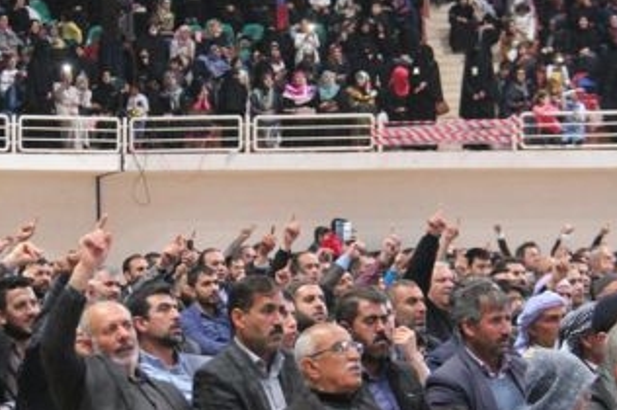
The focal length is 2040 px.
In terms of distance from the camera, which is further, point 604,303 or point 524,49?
point 524,49

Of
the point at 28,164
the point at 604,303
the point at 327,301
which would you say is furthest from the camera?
the point at 28,164

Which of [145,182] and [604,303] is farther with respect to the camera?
[145,182]

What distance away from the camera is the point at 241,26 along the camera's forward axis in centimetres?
2577

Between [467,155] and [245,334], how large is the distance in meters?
15.5

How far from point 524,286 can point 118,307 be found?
5189 mm

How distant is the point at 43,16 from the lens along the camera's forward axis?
84.8 feet

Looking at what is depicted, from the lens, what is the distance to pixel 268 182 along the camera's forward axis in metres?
24.5

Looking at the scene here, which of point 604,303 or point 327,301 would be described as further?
point 327,301

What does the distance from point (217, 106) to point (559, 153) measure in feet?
13.4

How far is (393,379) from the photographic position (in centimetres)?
872

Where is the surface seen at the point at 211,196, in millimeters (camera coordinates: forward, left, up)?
(24651, 1170, 106)

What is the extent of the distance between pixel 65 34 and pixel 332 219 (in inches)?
160

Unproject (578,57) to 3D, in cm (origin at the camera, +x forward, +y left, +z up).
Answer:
(2457, -326, 178)

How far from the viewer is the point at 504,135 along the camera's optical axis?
23618 millimetres

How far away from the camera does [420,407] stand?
8681 mm

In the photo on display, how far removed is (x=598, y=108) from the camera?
2411 centimetres

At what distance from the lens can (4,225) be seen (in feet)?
80.2

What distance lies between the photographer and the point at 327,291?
38.0 feet

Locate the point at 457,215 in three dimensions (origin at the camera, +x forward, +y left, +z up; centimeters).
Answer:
(2441, -179, -13)

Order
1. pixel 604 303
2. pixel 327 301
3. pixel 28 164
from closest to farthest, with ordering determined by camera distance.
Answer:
pixel 604 303 < pixel 327 301 < pixel 28 164

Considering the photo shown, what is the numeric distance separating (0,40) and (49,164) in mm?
1933

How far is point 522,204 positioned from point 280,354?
1603 centimetres
